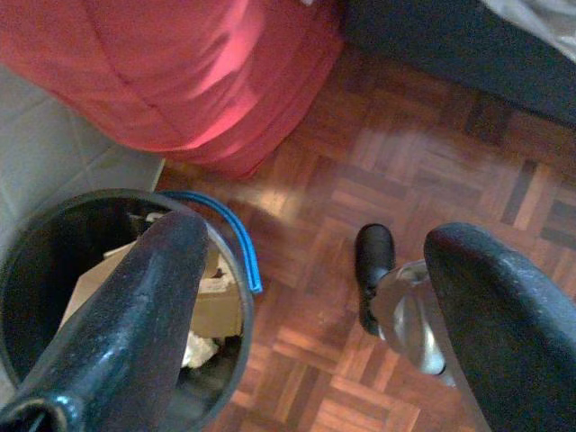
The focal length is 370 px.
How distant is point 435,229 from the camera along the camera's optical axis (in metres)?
0.099

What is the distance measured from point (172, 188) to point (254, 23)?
408 millimetres

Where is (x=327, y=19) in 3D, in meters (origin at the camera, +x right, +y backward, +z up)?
(0.059, -0.528, 0.288)

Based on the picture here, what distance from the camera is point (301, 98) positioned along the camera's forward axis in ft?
1.955

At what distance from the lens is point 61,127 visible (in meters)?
0.430

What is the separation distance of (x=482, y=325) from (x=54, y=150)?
0.494 metres

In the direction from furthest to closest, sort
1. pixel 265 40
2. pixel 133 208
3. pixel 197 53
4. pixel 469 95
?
1. pixel 469 95
2. pixel 133 208
3. pixel 265 40
4. pixel 197 53

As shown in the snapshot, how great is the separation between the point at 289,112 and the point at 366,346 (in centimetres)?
44.0

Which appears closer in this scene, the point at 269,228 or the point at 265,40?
the point at 265,40

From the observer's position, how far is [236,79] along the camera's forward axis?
0.387 m

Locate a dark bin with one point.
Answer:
(55, 270)

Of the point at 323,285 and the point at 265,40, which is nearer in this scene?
the point at 265,40

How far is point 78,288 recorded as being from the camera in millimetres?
483

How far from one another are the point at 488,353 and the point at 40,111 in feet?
1.539

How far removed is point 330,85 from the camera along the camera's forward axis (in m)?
0.662

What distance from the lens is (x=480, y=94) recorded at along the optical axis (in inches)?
25.34

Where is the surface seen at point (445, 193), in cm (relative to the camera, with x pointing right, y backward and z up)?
(28.7, -65.3, 4.0)

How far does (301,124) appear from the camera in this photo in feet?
2.195
